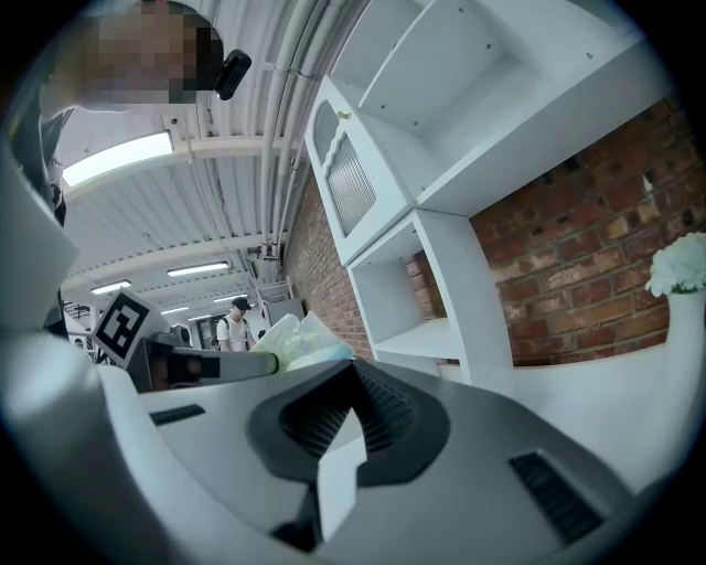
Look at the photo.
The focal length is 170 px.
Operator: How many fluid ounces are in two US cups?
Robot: 16 fluid ounces
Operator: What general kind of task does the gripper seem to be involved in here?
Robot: Handling or picking up an object
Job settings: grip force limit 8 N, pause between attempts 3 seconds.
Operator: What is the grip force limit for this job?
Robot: 8 N
Operator: At what distance from the camera does the spot seen at (293, 343) appear (centimeters)? Return JSON.
Robot: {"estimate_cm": 16.8}
Operator: How far is it from the spot seen at (293, 343) over to point (214, 223) (centimeters)? Return JSON.
Robot: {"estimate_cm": 302.8}
Operator: How far is point (323, 135) away from point (392, 184) (centimeters)? Return JSON.
Robot: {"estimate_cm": 47.5}
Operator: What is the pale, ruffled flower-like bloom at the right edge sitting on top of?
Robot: A tall white vase
Operator: How far are point (397, 172) and point (205, 312) from each other (centimeters)? Return JSON.
Robot: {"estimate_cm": 545.5}
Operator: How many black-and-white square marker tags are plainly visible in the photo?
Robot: One
